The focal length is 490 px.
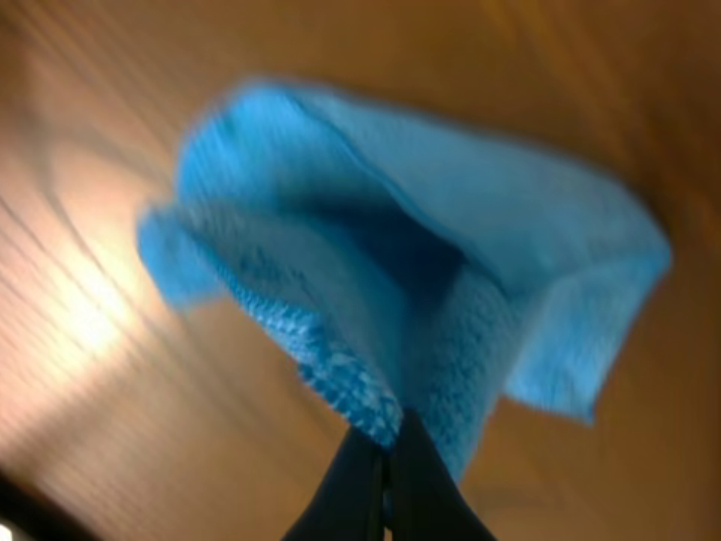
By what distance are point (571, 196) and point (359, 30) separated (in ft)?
0.495

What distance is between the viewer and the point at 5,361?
278mm

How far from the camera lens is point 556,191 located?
277 mm

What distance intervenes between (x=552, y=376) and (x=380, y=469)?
25.0 centimetres

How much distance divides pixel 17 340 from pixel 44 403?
0.128 feet

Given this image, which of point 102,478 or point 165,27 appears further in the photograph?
point 102,478

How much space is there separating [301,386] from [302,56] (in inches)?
7.30

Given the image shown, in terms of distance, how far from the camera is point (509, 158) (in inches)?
10.80

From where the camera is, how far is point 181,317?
10.98 inches

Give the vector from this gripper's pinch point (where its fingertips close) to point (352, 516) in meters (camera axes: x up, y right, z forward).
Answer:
(0.003, -0.004, -0.033)

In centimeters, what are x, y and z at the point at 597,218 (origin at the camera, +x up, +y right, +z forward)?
(3.0, 13.9, 28.0)

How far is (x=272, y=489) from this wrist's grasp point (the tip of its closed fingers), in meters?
0.230

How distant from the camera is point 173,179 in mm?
268

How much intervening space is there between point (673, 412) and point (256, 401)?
0.261 meters

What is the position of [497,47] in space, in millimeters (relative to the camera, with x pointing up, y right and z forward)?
(124, 77, 266)

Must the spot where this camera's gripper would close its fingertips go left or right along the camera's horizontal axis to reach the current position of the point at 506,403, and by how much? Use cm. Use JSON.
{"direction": "right", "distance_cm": 8.7}

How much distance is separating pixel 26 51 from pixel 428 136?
21.5 centimetres

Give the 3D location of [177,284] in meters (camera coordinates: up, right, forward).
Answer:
(-0.008, -0.102, 0.276)

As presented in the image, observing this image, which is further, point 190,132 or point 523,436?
point 523,436

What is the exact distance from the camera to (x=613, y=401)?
0.981ft

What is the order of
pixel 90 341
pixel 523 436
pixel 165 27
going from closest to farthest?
pixel 165 27, pixel 90 341, pixel 523 436

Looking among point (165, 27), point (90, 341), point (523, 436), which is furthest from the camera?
point (523, 436)

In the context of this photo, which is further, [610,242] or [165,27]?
[610,242]

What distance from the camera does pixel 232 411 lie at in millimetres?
288

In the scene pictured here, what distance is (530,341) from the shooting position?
0.947 feet

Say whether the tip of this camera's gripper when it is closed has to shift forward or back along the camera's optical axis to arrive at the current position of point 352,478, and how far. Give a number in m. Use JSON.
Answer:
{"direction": "back", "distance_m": 0.025}

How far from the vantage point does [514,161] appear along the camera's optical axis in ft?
0.900
